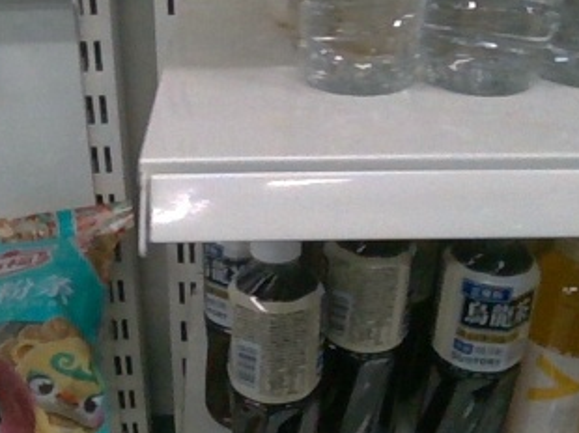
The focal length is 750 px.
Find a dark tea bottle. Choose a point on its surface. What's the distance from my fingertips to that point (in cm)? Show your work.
Where the fingertips would meet: at (295, 412), depth ≈ 10.0 cm
Dark tea bottle: at (490, 275), depth ≈ 46.9 cm
Forward = object depth − fingertip depth = 46.9 − 10.0 = 36.9 cm
Right of the fingertips ≈ 15.4 cm
Down from the fingertips ≈ -0.2 cm
Distance = √(forward² + right² + down²) = √(36.9² + 15.4² + (-0.2)²) = 40.0 cm
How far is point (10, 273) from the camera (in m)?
0.614
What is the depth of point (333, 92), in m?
0.397
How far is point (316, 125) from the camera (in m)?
0.357
